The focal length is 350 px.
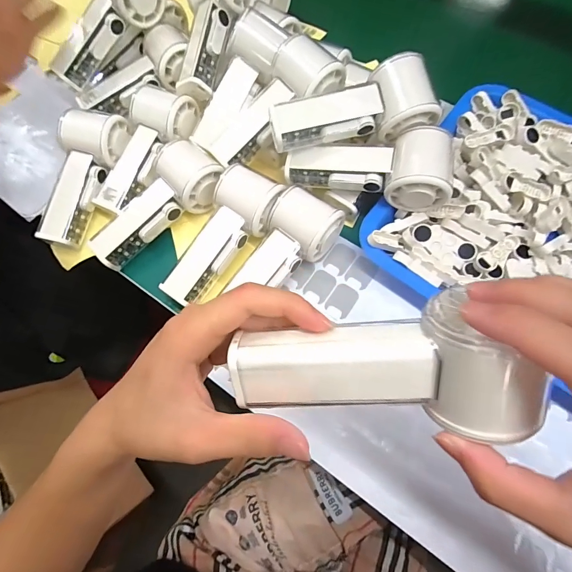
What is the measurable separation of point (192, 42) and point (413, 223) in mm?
310

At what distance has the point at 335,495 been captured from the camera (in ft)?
1.213

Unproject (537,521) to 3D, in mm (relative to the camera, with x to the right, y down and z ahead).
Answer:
(102, 96, 144)

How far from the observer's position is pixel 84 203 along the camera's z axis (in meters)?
0.376

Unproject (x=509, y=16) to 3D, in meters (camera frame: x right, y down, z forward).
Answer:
(0.598, -0.722, 0.945)

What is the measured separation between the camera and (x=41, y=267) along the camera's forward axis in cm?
53.4

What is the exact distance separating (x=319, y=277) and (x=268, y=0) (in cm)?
36.2

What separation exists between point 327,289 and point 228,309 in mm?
198

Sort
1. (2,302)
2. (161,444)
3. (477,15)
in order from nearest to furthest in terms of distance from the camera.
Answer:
1. (161,444)
2. (2,302)
3. (477,15)

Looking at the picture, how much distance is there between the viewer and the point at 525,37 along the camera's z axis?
3.172ft

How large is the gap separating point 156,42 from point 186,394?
1.421 ft

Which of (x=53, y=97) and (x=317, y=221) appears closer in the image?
(x=317, y=221)

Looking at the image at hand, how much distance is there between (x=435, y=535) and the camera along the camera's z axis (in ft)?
0.959

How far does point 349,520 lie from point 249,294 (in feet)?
1.033

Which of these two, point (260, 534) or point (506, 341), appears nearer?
point (506, 341)

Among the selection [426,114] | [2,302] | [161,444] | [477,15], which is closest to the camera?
[161,444]

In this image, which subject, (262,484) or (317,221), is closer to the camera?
(317,221)

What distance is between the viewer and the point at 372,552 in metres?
0.404

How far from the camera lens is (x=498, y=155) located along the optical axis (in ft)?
1.153

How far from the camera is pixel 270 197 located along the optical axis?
0.332 m

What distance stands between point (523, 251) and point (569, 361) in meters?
0.268

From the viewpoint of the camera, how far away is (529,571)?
0.913ft

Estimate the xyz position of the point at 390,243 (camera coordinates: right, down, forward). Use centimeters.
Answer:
(10.1, -4.1, 34.1)
